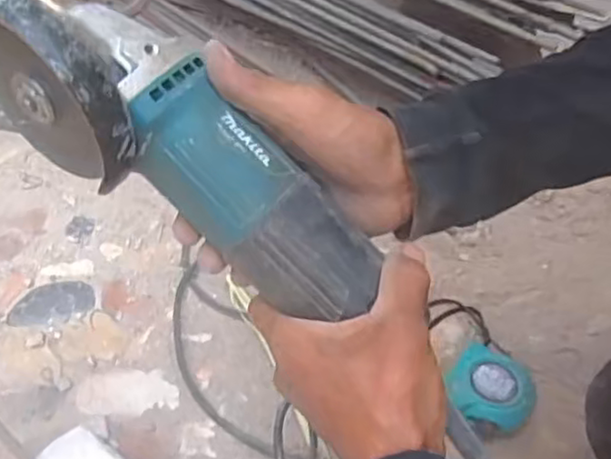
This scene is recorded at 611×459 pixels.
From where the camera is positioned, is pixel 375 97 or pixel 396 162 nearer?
pixel 396 162

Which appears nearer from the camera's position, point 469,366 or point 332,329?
point 332,329

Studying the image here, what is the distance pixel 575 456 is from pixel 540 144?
13.05 inches

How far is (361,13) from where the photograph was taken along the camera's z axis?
76.3 cm

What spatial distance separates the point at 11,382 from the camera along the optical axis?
0.608 meters

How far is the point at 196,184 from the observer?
335 mm

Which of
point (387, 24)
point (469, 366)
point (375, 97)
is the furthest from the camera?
point (375, 97)

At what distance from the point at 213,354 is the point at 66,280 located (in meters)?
0.180

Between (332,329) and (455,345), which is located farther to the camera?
(455,345)

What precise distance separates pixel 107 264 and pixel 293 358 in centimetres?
40.8

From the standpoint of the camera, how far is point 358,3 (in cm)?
77.1

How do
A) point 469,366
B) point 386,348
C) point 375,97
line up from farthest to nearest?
point 375,97 > point 469,366 > point 386,348

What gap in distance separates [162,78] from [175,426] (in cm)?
36.1

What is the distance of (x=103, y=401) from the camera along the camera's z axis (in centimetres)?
59.9

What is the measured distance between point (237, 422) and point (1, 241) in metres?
0.340

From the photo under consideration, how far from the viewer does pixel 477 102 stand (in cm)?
35.8

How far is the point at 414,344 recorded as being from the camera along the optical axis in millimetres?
322

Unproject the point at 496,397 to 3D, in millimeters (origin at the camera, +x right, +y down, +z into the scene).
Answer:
(153, 136, 570)

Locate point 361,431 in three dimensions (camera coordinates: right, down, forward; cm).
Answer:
(2.6, 9.4, 32.3)

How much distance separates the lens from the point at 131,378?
0.615 metres

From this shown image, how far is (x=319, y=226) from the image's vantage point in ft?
1.111

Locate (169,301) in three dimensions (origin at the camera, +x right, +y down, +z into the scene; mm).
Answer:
(-136, 72, 665)

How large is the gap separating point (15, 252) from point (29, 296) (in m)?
0.065
